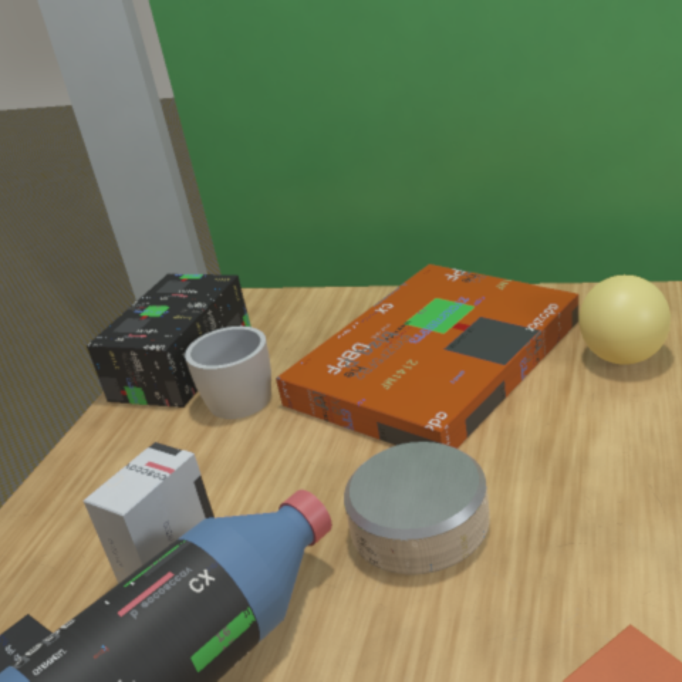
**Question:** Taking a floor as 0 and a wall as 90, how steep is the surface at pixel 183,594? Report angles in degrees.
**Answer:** 28°.

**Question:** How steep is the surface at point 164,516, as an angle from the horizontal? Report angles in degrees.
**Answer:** 90°.

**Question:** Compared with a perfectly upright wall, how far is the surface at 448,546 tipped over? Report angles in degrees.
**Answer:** 0°.

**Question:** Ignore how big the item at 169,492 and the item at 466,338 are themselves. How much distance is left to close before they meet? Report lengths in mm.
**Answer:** 126 mm.

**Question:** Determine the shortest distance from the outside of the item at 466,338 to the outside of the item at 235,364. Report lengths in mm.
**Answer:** 9 mm.

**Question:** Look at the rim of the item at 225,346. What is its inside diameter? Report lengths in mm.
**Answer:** 53 mm.

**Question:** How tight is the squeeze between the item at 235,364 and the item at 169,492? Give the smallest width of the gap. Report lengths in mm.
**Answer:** 110 mm.

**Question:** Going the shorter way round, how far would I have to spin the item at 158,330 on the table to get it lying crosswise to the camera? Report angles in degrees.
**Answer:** 70°.

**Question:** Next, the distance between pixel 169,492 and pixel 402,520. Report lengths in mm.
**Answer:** 133 mm.

